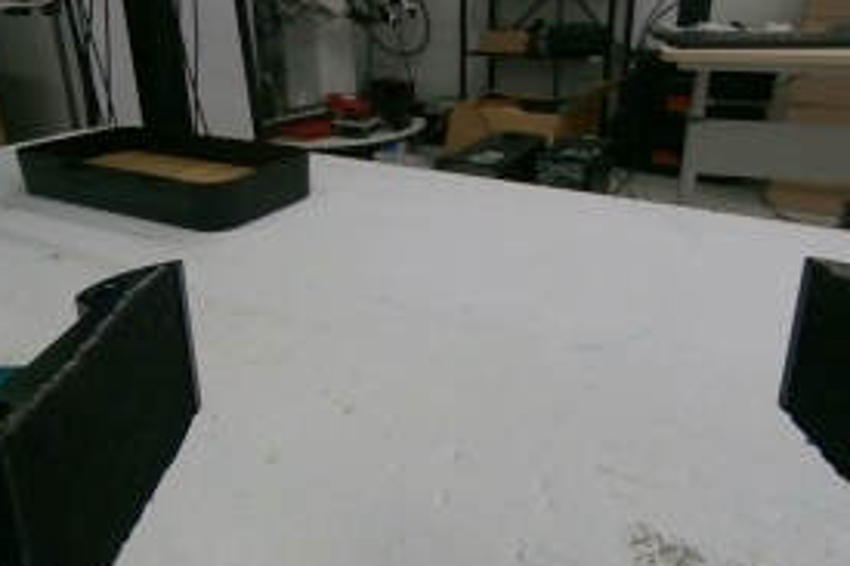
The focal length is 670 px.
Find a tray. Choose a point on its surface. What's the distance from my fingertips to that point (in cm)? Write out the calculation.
Where the fingertips would meet: at (469, 304), depth: about 11.2 cm
Tray: at (177, 196), depth: about 39.0 cm
Forward = object depth - fingertip depth = 39.0 - 11.2 = 27.8 cm
Right of the fingertips: about -14.7 cm
Down from the fingertips: about -4.6 cm
Total distance = sqrt(forward^2 + right^2 + down^2) = sqrt(27.8^2 + (-14.7)^2 + (-4.6)^2) = 31.8 cm
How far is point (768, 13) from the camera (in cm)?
264.8
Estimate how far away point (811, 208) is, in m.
2.35
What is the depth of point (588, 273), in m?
0.33
